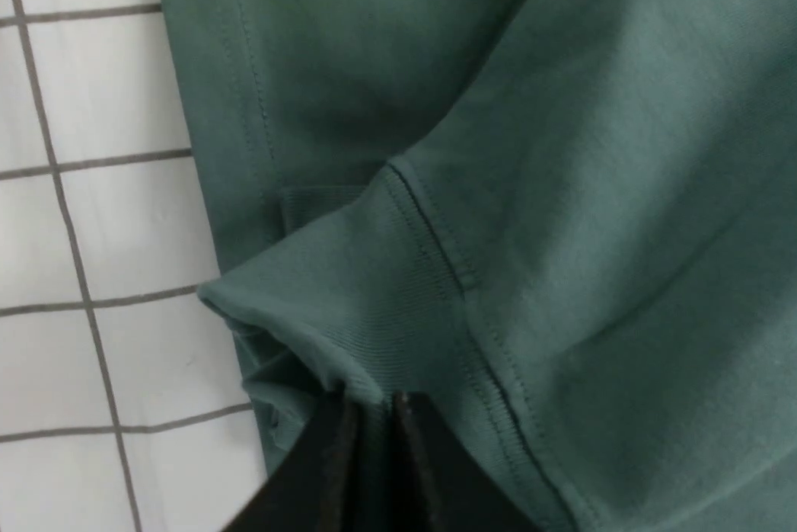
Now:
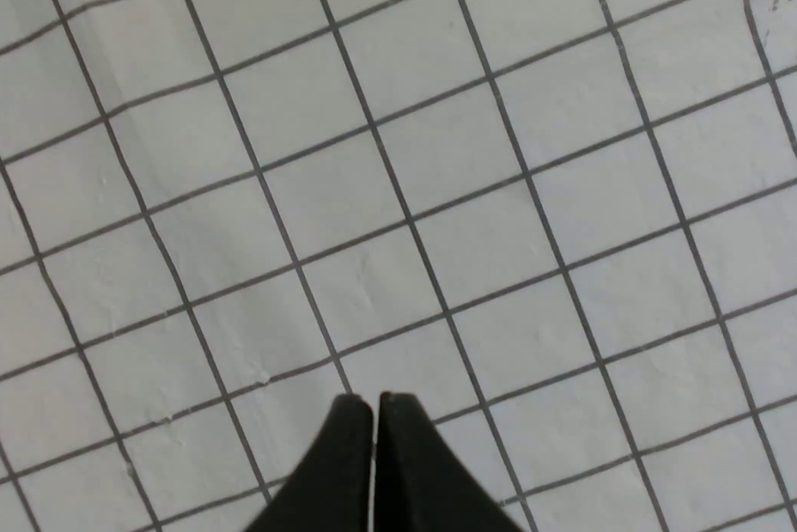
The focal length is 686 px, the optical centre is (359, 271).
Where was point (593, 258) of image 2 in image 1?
out of view
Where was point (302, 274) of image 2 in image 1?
out of view
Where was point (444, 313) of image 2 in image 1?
out of view
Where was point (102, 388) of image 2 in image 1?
out of view
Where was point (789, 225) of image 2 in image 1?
out of view
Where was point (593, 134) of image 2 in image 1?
out of view
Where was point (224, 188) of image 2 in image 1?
out of view
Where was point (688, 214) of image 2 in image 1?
out of view
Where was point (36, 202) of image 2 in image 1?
out of view
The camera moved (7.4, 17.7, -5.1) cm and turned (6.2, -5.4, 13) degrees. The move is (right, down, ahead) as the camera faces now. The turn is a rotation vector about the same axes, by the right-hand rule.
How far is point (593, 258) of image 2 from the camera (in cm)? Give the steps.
Match in image 1: out of view, so can't triangulate
Depth ~ 26.9 cm
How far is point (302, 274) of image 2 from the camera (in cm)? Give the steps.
Match in image 1: out of view, so can't triangulate
Depth ~ 27.4 cm
